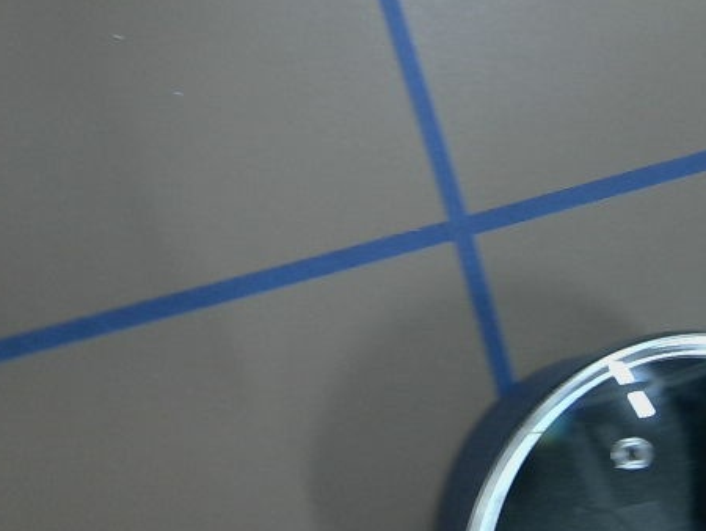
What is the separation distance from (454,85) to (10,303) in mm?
228

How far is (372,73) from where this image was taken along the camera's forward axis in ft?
1.166

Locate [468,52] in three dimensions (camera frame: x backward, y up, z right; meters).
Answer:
(-0.359, 0.106, 0.058)

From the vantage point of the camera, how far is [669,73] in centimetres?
36.2

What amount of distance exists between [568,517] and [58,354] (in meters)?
0.236

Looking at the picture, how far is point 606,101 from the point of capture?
0.359 metres

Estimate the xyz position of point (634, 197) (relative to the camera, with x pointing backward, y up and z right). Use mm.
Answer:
(-353, 34, 140)

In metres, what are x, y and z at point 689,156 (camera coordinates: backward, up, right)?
(-0.357, 0.055, 0.171)

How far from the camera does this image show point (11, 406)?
0.327 meters

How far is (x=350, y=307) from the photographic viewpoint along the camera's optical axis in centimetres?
34.0

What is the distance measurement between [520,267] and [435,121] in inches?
3.24

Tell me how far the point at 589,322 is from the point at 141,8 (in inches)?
10.31

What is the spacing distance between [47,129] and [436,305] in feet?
0.645

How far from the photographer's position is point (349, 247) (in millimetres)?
343

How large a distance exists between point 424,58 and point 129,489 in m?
0.241

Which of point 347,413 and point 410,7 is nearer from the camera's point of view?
point 347,413

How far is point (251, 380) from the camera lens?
0.334m

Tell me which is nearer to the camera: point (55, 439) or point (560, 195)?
point (55, 439)

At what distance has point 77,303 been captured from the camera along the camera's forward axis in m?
0.334

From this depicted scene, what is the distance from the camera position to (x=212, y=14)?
0.355 metres
